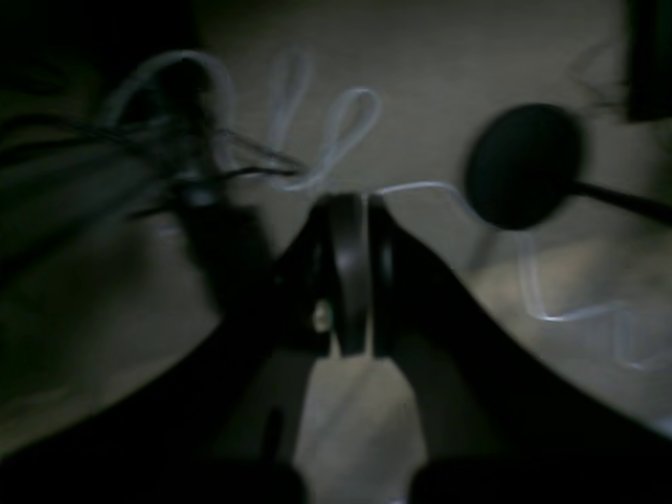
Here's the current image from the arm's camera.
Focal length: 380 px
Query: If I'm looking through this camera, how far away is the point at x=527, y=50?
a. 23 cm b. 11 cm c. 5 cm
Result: a
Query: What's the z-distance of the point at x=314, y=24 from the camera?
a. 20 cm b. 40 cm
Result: a
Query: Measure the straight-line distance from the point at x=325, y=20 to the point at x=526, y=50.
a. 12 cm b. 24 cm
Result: a
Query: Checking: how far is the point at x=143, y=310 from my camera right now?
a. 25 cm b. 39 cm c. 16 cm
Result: a
